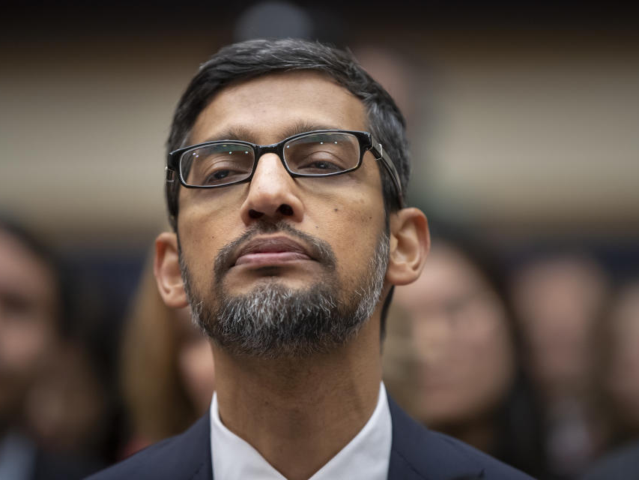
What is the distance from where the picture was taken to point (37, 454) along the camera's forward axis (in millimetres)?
4116

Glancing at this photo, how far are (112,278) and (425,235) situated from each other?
4.71m

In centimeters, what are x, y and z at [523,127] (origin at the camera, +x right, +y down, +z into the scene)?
(216, -119, 880)

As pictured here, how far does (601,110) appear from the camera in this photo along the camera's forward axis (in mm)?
8796

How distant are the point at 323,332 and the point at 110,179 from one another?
243 inches

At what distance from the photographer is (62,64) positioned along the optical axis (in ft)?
28.1

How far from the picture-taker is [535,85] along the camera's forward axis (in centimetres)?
881

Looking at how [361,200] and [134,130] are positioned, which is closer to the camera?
[361,200]

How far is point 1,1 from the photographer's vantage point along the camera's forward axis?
8382 mm

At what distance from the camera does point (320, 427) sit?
2.84 meters

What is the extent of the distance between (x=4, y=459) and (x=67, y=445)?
920 mm

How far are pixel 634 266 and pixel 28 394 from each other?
6.07 metres

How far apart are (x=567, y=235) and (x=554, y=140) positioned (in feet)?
3.41

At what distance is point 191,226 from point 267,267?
1.29ft

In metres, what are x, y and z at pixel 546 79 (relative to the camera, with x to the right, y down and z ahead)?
(2.41, -1.71, 8.80)

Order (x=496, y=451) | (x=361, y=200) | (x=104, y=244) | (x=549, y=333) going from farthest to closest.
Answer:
(x=104, y=244) → (x=549, y=333) → (x=496, y=451) → (x=361, y=200)

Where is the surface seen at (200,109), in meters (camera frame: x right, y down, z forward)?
(-0.45, -0.49, 3.13)

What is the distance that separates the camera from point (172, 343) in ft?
12.9

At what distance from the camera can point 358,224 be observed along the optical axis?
284 centimetres

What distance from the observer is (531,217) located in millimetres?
8612

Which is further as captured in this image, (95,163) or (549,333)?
(95,163)

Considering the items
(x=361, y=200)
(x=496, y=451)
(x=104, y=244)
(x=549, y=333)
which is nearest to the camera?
(x=361, y=200)

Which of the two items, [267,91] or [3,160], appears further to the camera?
[3,160]
